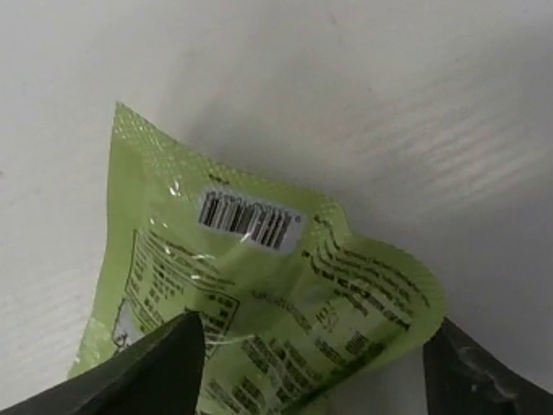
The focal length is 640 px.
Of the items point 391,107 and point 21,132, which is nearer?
point 391,107

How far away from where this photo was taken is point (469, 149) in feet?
0.455

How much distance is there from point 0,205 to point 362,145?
0.358 feet

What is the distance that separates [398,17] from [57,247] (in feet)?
0.368

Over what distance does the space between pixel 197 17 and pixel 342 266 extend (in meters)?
0.073

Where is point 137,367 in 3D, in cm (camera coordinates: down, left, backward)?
(2.7, 2.4, -10.9)

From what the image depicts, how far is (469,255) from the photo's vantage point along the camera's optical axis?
14.1 centimetres

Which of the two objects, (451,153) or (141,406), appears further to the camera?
(451,153)

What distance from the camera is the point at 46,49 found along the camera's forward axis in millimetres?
179

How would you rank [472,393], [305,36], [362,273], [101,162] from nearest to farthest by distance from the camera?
1. [472,393]
2. [362,273]
3. [305,36]
4. [101,162]

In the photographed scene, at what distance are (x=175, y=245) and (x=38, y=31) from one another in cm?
7.8

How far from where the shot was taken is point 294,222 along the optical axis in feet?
0.430

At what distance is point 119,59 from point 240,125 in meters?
0.038

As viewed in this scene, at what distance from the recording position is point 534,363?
138 mm

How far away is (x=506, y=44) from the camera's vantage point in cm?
13.4

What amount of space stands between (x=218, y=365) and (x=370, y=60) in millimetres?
79

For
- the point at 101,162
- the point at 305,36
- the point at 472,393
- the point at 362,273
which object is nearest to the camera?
the point at 472,393

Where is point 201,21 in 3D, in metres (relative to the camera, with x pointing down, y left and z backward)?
(-0.045, 0.018, -0.161)

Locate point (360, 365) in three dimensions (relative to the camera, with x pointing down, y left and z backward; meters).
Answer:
(0.034, -0.018, -0.133)

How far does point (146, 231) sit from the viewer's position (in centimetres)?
14.6

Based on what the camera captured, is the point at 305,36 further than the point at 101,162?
No

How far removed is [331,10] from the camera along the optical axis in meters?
0.148

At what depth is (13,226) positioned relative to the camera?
7.51 inches
